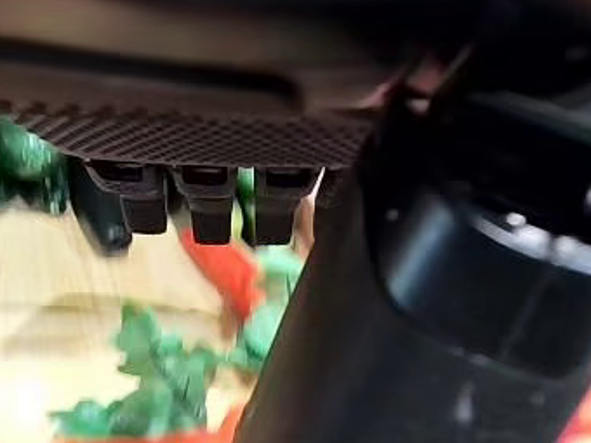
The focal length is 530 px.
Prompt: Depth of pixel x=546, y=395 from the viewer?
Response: about 5.0 cm

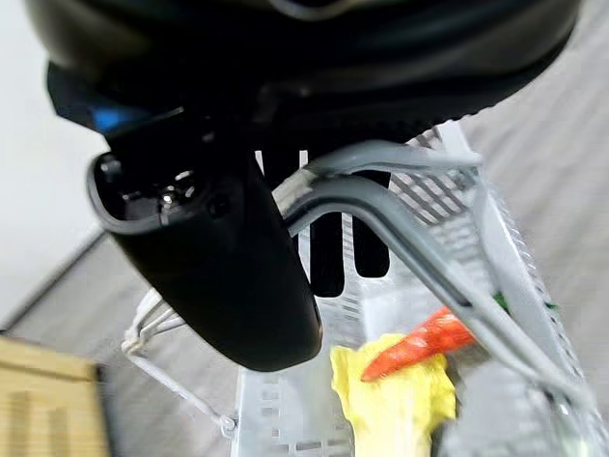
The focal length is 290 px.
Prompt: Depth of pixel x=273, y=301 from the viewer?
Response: about 6.5 cm

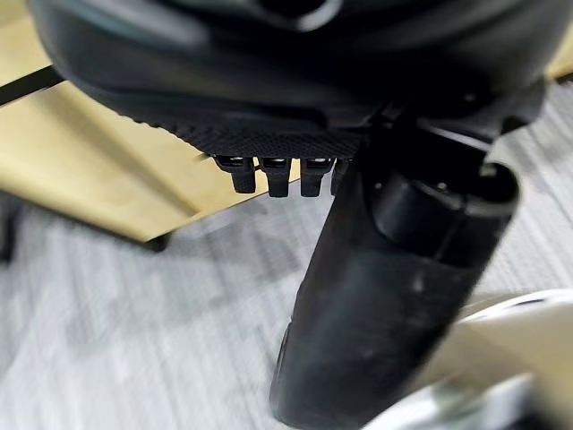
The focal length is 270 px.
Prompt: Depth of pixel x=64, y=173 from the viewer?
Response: about 31.0 cm

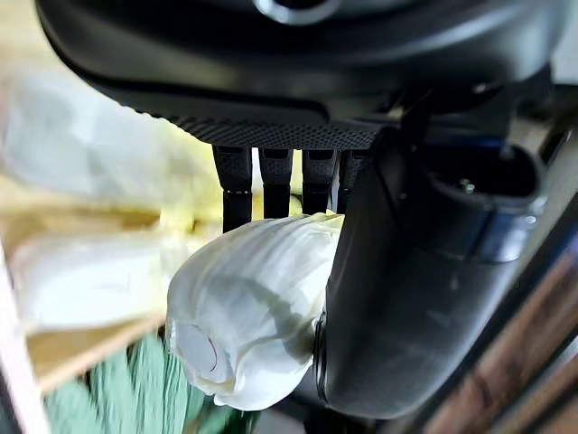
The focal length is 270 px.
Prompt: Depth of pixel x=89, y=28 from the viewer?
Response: about 4.3 cm

